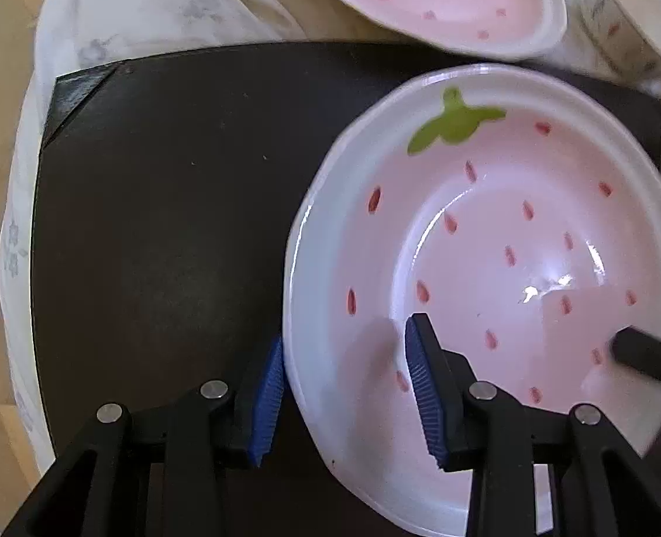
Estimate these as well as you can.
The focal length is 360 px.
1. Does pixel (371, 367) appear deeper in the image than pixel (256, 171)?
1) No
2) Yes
1
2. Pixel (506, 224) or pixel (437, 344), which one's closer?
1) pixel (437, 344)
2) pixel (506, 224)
1
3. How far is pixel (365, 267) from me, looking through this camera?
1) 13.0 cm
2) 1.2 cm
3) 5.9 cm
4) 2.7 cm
1
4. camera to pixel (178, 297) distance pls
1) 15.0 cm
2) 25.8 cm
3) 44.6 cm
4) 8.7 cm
1
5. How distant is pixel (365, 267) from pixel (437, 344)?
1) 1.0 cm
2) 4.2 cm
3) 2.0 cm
2
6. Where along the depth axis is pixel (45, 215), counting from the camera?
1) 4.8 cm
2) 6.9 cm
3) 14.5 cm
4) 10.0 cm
3
